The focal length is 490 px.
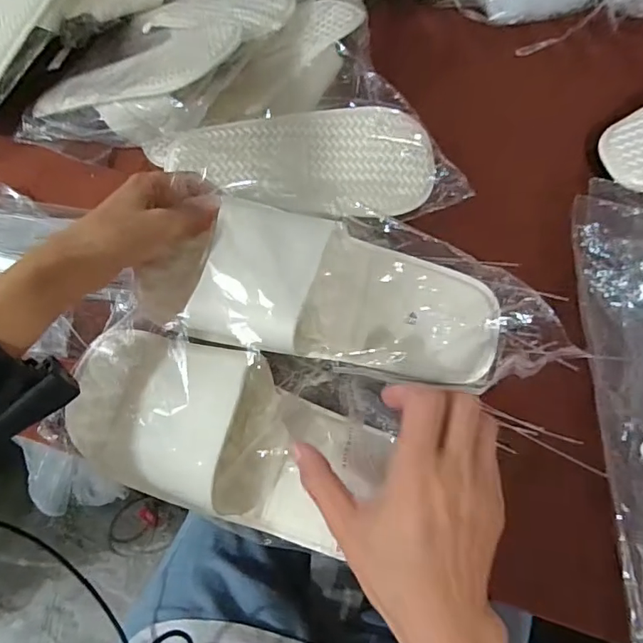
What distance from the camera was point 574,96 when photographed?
1.772 feet

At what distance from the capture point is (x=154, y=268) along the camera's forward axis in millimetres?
357

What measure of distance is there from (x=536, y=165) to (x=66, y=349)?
0.459m

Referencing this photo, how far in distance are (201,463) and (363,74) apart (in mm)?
379

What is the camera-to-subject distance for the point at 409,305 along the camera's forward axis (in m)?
0.378

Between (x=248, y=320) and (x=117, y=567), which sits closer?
(x=248, y=320)

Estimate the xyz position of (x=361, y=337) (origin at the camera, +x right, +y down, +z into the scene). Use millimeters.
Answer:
(26, 13, 365)

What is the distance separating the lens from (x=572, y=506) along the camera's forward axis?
35.5 centimetres

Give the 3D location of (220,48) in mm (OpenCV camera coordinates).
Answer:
(-86, -222, 404)

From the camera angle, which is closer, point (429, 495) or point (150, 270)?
point (429, 495)

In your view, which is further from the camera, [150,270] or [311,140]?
[311,140]

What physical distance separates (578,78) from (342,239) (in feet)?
1.131

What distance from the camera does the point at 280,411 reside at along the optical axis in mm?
354

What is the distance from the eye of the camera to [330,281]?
0.371m

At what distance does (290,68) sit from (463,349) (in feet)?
0.938

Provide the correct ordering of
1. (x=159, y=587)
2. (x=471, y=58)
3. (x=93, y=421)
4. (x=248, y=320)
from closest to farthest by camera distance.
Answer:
(x=248, y=320), (x=93, y=421), (x=159, y=587), (x=471, y=58)

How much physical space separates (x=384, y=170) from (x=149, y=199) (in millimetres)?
206

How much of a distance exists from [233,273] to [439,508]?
18.6 cm

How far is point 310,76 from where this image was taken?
45.3cm

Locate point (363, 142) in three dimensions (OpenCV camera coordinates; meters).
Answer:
(0.032, -0.152, 0.439)

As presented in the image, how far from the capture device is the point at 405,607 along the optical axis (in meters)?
0.249

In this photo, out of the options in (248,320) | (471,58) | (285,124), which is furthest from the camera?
(471,58)

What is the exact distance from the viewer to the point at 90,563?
0.971 m
